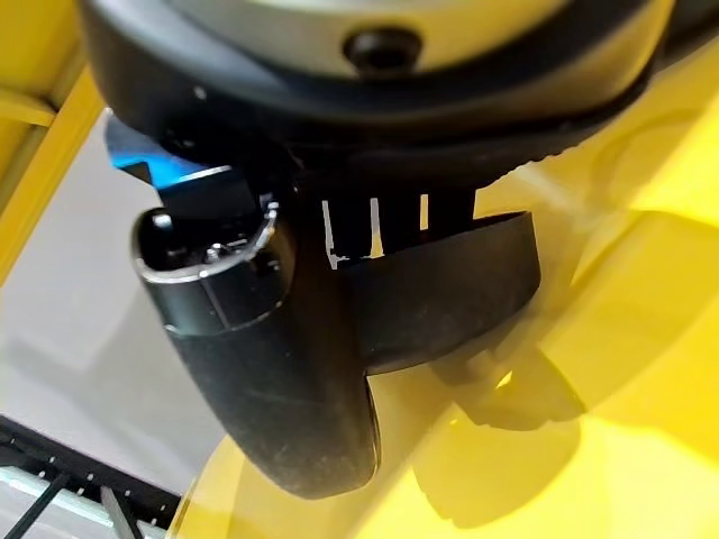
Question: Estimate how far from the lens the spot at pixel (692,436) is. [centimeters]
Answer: Roughly 8 centimeters.

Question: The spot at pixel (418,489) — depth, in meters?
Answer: Roughly 0.14 meters.

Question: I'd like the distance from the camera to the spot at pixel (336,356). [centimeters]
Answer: Roughly 8 centimeters.

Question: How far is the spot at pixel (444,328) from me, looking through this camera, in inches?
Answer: Roughly 4 inches.

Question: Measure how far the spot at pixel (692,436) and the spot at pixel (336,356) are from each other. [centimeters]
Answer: Roughly 9 centimeters.

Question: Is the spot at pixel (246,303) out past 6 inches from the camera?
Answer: No.

